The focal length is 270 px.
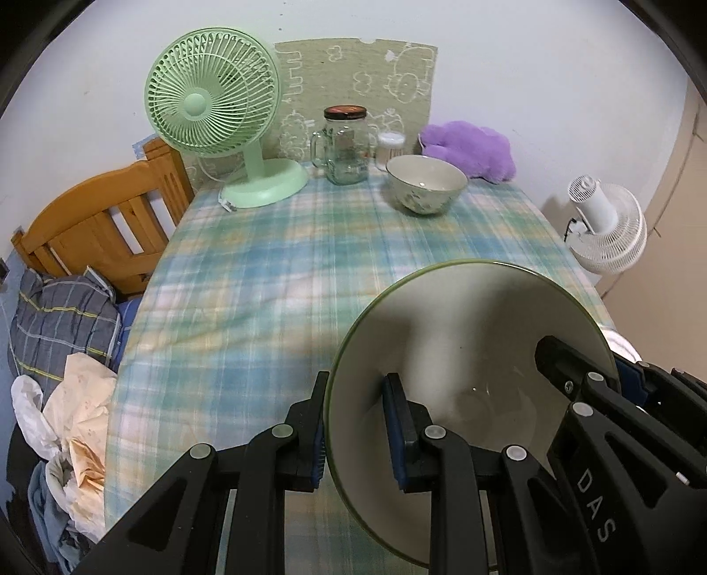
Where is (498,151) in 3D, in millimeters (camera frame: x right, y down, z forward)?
(303, -334, 452)

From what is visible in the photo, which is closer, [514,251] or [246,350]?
[246,350]

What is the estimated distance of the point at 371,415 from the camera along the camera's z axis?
0.108 metres

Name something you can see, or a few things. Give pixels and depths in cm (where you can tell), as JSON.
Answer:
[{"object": "large green-rimmed bowl", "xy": [477, 336], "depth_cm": 13.4}, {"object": "purple plush", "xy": [469, 151], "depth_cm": 45.3}, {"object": "green desk fan", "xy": [221, 120], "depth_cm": 26.0}, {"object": "glass mug jar", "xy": [345, 146]}, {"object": "smaller patterned bowl", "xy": [427, 184]}, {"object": "cotton-swab jar", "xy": [391, 146], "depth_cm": 44.9}]

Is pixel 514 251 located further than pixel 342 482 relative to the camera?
Yes

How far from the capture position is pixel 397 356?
0.411 feet

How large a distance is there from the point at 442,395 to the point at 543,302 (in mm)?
75

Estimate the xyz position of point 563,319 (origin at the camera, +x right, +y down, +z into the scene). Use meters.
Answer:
(0.099, 0.005, 0.102)

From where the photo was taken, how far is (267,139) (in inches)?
18.86

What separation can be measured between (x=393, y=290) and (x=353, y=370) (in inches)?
1.43

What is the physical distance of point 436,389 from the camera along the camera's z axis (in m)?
0.141

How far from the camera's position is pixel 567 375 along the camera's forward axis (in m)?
0.095

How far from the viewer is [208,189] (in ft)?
1.559

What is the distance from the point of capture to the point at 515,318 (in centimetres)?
12.2

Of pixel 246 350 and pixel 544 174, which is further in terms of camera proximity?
pixel 544 174

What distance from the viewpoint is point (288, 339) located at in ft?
0.901

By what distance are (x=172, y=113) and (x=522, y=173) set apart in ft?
2.610

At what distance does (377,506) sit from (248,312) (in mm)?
259
